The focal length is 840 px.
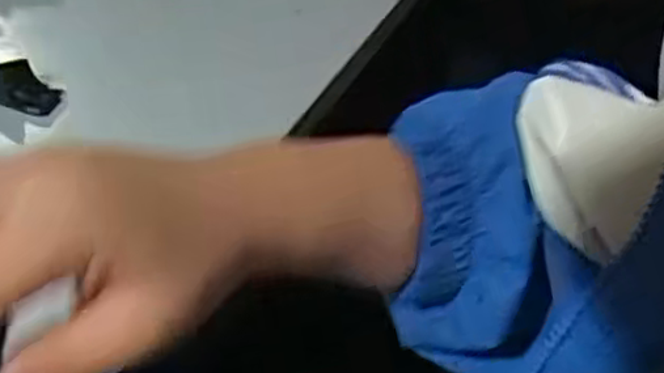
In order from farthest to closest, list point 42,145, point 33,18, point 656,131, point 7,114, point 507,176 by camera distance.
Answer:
point 33,18
point 7,114
point 507,176
point 656,131
point 42,145

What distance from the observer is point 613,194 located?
0.810 ft

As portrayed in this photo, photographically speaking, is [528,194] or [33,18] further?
[33,18]

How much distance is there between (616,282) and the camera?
233 mm

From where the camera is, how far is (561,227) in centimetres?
25.7

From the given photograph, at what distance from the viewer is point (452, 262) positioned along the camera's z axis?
272 mm

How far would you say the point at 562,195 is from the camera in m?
0.255

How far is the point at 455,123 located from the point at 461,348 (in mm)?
77

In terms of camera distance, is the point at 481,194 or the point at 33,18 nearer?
the point at 481,194

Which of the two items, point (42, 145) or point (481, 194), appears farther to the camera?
point (481, 194)

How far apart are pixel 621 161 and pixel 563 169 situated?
17 millimetres

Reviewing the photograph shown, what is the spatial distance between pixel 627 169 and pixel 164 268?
134 mm

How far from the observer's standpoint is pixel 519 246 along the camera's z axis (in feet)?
0.864

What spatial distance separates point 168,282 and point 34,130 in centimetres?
18.2

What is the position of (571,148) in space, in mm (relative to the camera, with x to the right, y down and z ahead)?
(71, -11, 251)

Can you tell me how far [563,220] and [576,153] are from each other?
2.1 cm

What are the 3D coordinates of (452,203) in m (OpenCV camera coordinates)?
(0.038, 0.005, 0.268)

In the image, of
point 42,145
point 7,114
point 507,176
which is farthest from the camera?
point 7,114

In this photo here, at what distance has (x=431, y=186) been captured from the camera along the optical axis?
10.58 inches

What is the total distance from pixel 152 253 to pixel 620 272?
126 mm

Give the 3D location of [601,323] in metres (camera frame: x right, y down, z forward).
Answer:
(0.075, 0.038, 0.237)

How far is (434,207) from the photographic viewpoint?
0.875 ft

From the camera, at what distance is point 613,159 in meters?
0.245
